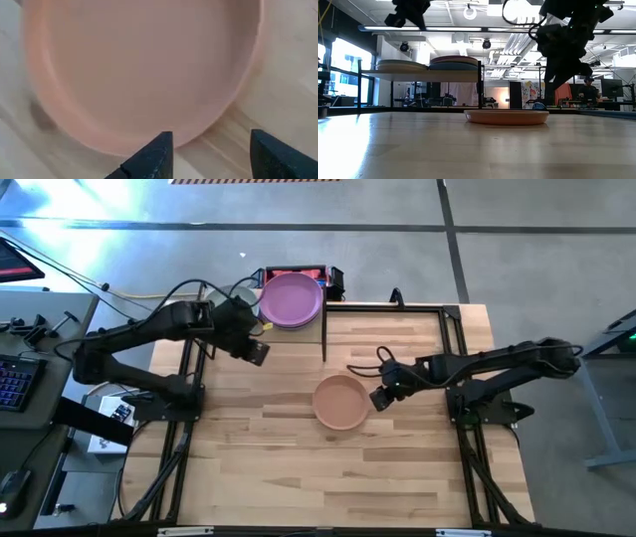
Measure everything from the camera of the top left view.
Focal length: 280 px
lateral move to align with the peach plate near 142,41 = 4.4 cm left
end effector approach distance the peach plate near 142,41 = 11.6 cm
